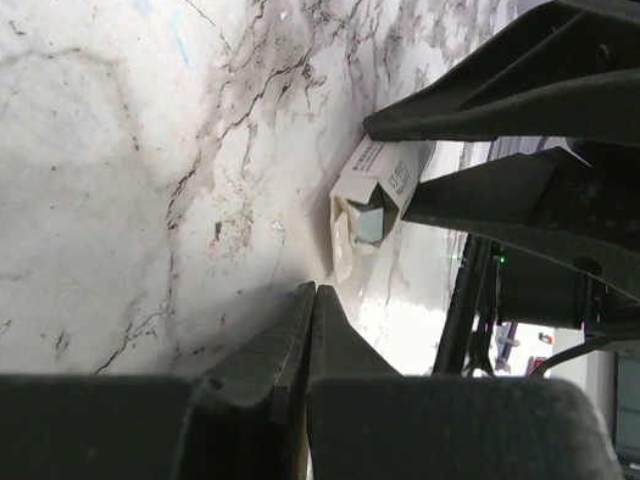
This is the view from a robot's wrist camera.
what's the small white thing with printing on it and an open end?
it's a small cardboard box.
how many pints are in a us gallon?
there are 8 pints in a us gallon.
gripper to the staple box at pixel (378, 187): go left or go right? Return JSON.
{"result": "right"}
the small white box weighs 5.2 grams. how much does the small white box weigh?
5.2 grams
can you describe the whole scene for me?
a white surface with grey and dark marble-like veins fills most of the view. dark gripper fingers reach in from the right around a small printed box, and more black gripper parts are along the bottom. at the right edge there's some dark equipment and a cable in the background.
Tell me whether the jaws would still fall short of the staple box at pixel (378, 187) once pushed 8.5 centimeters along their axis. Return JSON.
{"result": false}
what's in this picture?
a small white box with an open end sits on a marble-patterned surface, with black gripper fingers around it.
